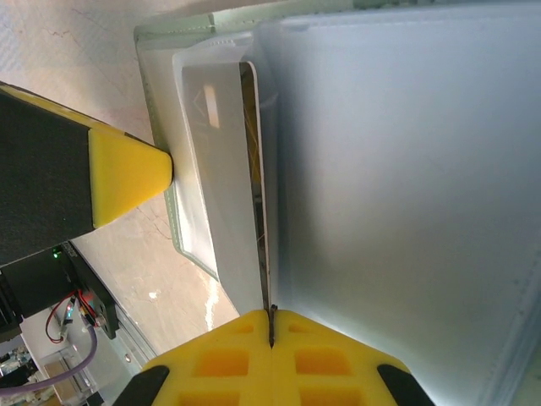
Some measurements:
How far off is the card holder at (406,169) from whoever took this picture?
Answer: Somewhere near 7.7 centimetres.
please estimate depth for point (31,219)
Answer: Roughly 10.8 centimetres.
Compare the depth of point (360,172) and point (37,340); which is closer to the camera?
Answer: Closer: point (360,172)
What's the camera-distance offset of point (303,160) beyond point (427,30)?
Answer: Around 3.2 centimetres, I think.
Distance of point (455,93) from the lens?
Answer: It's about 6.5 centimetres away.
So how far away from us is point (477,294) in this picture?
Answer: It's 7.5 centimetres away.
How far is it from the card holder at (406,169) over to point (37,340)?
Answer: About 80.8 centimetres, straight-line.
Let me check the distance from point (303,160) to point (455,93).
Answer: It's about 4.2 centimetres.
